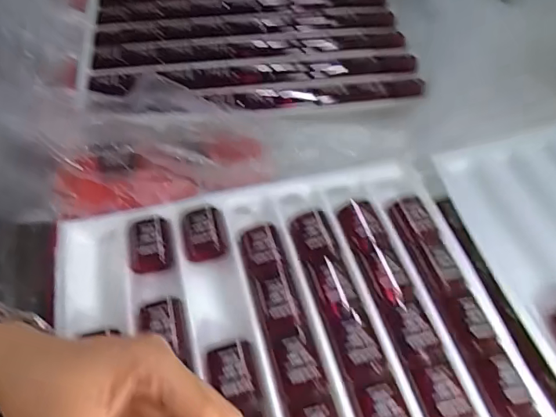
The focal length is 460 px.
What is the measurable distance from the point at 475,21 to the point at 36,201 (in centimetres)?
49.9

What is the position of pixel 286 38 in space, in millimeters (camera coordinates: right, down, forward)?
(10, -213, 566)

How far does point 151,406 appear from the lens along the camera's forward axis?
22.2 cm

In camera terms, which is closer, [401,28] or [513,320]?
[513,320]

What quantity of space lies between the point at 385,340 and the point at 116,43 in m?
0.454

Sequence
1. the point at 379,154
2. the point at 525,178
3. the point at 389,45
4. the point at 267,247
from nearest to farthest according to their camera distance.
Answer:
the point at 267,247 < the point at 379,154 < the point at 525,178 < the point at 389,45

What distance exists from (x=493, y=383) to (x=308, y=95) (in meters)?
0.326

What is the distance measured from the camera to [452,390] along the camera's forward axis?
0.995ft

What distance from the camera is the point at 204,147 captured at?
1.490 ft

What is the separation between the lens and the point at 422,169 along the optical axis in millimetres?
466

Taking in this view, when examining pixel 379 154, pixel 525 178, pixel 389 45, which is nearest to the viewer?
pixel 379 154

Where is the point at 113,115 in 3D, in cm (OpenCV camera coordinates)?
(-15.5, -8.8, 41.6)

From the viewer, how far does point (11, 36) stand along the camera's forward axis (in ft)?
1.486

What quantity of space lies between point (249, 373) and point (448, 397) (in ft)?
0.409

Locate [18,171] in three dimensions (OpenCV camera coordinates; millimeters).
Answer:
(-254, -37, 427)

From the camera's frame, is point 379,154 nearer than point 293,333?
No

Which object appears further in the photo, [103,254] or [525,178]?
[525,178]

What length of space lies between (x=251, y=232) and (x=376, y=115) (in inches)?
8.86

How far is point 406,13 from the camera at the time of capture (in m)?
0.563

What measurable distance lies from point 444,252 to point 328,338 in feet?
0.391

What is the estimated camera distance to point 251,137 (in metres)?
0.450

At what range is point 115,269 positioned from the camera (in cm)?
37.4

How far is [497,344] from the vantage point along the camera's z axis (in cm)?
32.9
